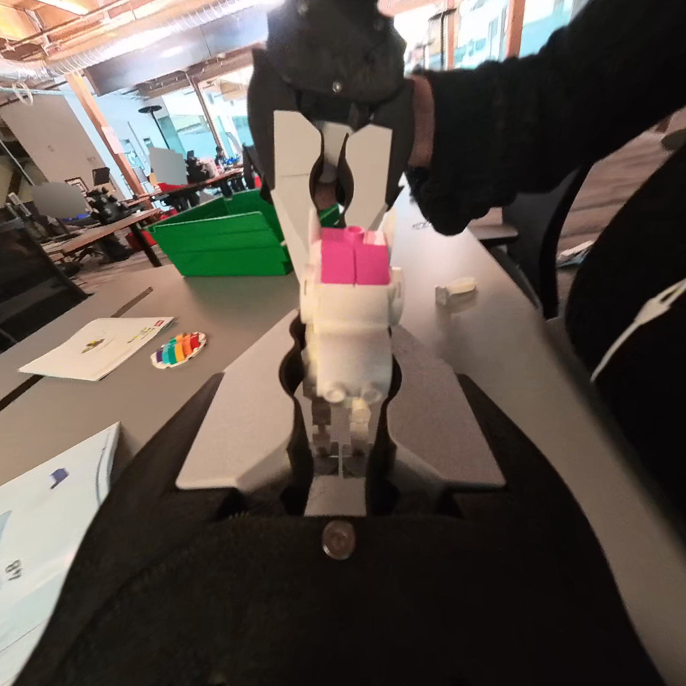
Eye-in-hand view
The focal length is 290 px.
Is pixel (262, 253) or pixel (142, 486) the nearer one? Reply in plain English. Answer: Should be pixel (142, 486).
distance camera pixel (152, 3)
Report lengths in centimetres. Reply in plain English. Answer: Estimated at 416.0 cm.
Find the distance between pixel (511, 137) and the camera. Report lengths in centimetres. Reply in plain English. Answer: Approximately 25.2 cm.
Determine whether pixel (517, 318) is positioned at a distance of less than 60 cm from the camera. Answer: Yep.
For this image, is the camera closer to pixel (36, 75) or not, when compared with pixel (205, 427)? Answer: Nope.
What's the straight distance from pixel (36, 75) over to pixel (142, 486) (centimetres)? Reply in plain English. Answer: About 799.6 cm apart.
